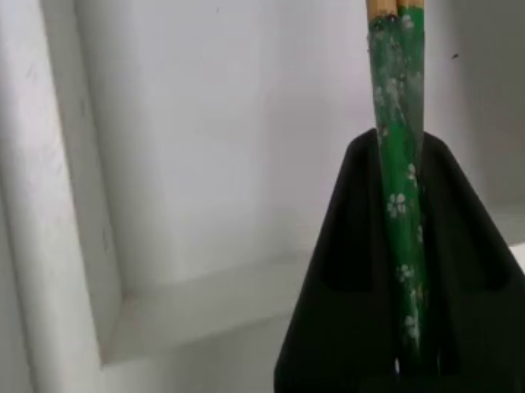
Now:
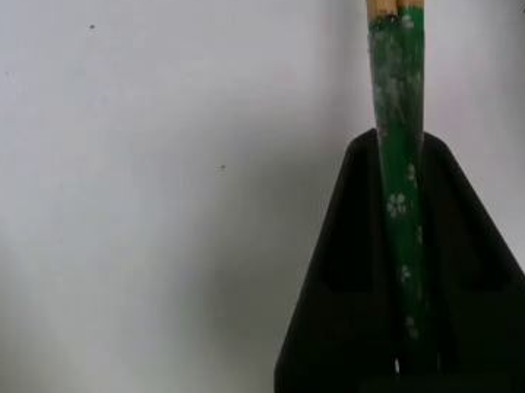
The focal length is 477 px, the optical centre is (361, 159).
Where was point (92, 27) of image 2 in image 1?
[218, 20]
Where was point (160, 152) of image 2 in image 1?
[237, 91]
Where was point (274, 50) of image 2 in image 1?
[309, 52]
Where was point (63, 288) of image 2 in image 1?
[167, 152]
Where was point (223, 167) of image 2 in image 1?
[268, 108]
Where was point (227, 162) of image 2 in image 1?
[271, 106]
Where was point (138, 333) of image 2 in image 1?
[200, 190]
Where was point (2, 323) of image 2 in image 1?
[130, 162]
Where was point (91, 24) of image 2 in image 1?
[218, 18]
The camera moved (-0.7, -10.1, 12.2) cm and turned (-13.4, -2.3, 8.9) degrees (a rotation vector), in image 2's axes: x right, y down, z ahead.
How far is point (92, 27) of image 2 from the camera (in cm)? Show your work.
In image 1: (218, 20)
Lens distortion: small
Corrected for the turn = (218, 20) rotated by (13.4, 2.3, -8.9) degrees = (195, -84)
Parallax in y = -84 - 27 = -111 px
Pixels from centre = -84 - 159 = -243 px
Depth = (focal length * move down - pixels from centre * move ahead) / parallax = (477 * (-10.1) - (-243) * 12.2) / (-111) = (-4817.7 - (-2964.6)) / (-111) = -1853.1 / (-111) = 16.7 cm
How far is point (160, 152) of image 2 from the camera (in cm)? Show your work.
In image 1: (237, 91)
Lens distortion: small
Corrected for the turn = (237, 91) rotated by (13.4, 2.3, -8.9) degrees = (232, -7)
Parallax in y = -7 - 152 = -159 px
Pixels from centre = -7 - 159 = -166 px
Depth = (focal length * move down - pixels from centre * move ahead) / parallax = (477 * (-10.1) - (-166) * 12.2) / (-159) = (-4817.7 - (-2025.2)) / (-159) = -2792.5 / (-159) = 17.6 cm
